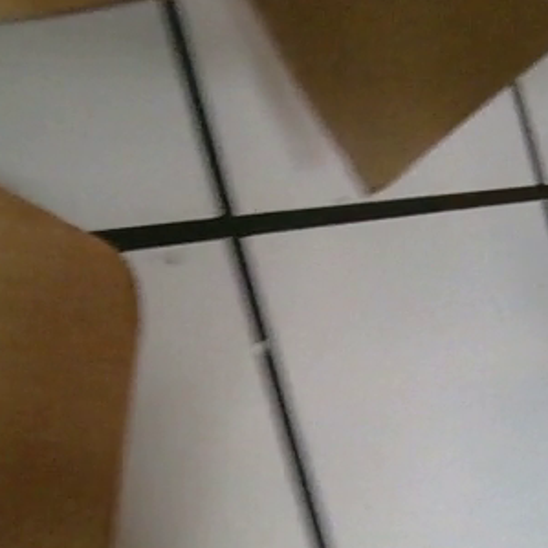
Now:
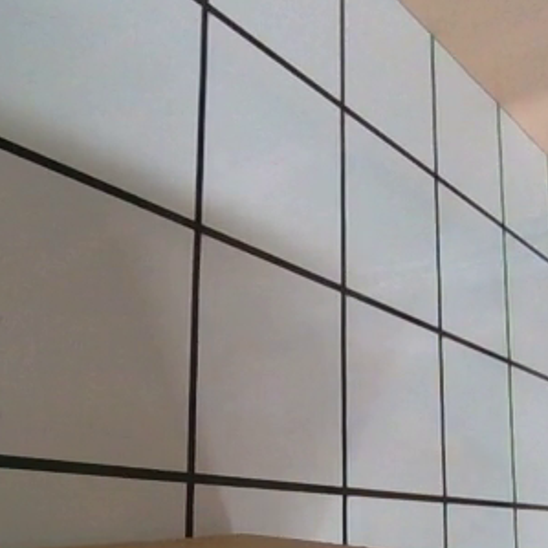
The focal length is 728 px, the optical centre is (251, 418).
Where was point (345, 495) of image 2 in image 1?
out of view
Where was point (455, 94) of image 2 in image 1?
out of view
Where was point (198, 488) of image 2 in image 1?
out of view
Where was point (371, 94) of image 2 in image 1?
out of view
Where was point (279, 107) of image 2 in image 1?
out of view
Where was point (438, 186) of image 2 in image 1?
out of view
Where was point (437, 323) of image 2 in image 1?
out of view
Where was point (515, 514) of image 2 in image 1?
out of view
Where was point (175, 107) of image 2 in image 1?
out of view
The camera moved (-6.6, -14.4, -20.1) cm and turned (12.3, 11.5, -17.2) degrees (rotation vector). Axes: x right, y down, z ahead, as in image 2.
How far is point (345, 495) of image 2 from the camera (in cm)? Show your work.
In image 1: out of view, so can't triangulate
Depth by eye ≈ 34.8 cm
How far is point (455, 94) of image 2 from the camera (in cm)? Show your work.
In image 1: out of view, so can't triangulate
Depth by eye ≈ 48.3 cm
